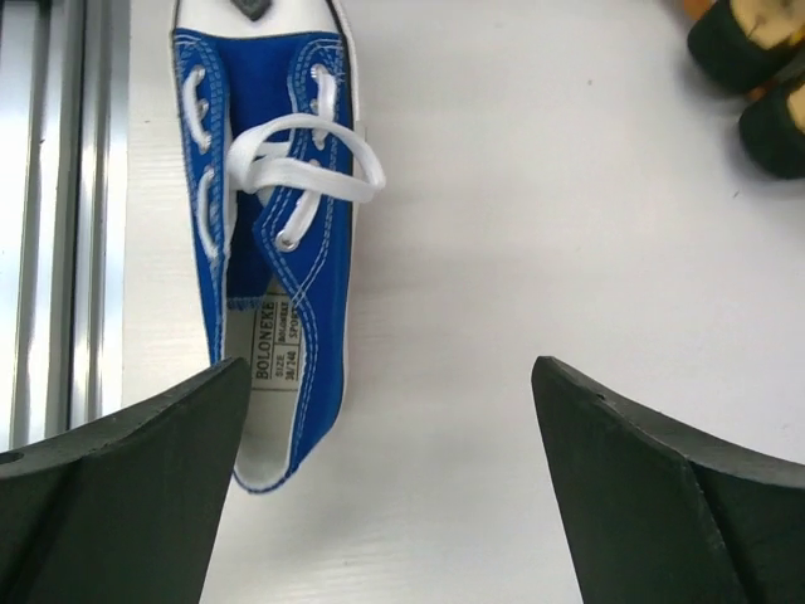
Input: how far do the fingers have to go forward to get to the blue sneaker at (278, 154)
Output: 3.6 inches
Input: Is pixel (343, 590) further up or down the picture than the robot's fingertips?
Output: down
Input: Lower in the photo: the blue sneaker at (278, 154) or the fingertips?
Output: the fingertips
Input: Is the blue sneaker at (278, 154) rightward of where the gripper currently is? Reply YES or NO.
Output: NO
